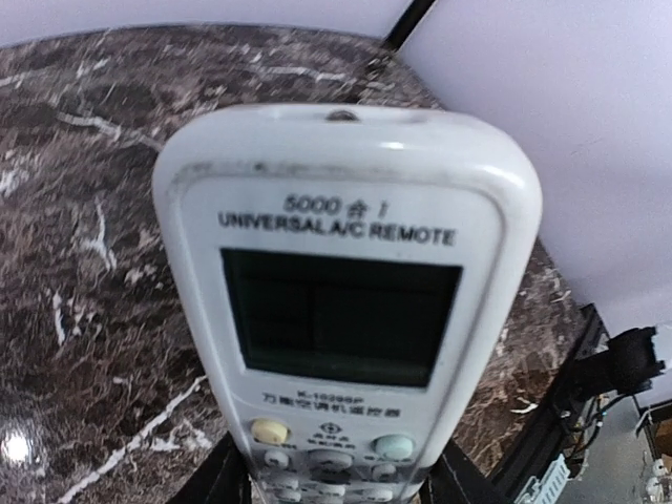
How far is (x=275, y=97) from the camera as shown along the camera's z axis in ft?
1.409

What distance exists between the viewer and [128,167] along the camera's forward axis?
296 millimetres

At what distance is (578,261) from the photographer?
0.591m

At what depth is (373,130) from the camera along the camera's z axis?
0.035 meters

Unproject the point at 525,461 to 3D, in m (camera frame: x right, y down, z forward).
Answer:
(0.235, 0.246, 0.333)

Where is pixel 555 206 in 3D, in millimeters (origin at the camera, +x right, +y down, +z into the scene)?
(446, -92, 602)

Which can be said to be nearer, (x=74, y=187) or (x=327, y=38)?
(x=74, y=187)

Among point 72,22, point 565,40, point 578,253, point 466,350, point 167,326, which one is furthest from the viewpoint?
point 578,253

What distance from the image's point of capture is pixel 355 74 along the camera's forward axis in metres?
0.548

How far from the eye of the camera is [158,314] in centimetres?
25.3

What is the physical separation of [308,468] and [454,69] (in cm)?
81.0

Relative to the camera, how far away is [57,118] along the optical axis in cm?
28.0

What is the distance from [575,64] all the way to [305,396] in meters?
0.725

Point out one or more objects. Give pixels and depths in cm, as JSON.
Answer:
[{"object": "white remote control", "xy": [341, 306], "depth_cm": 4.7}]

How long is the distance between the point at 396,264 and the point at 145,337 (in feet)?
0.828

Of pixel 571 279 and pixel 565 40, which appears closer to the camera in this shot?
pixel 565 40

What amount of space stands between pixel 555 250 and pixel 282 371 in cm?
73.6

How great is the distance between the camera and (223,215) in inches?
1.61
